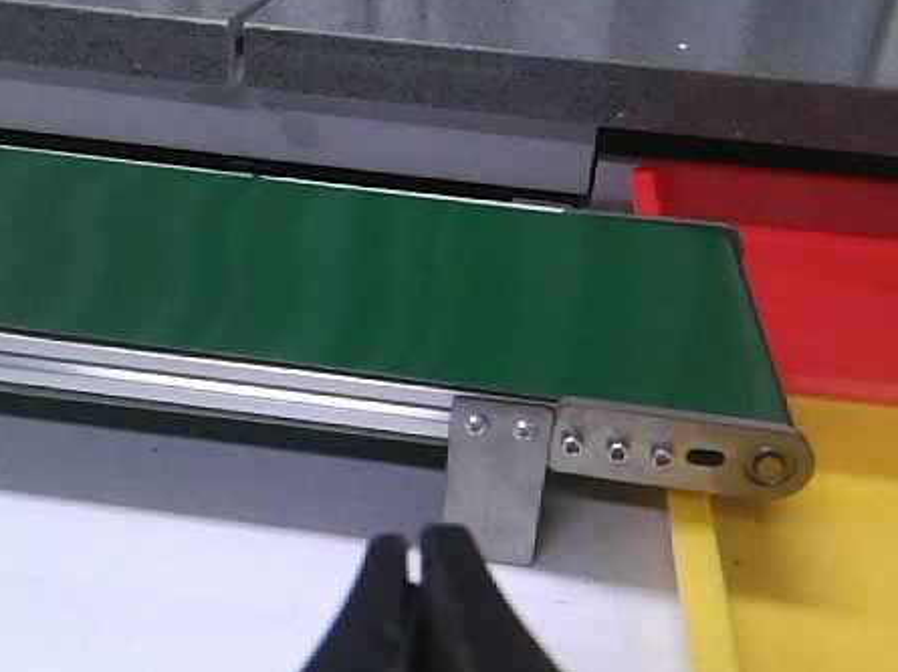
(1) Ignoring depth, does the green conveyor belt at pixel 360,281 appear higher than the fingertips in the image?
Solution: yes
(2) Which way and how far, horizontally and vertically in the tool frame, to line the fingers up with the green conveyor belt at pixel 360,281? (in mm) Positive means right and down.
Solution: (-20, 41)
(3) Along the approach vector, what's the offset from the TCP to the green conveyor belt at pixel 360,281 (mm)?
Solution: 263
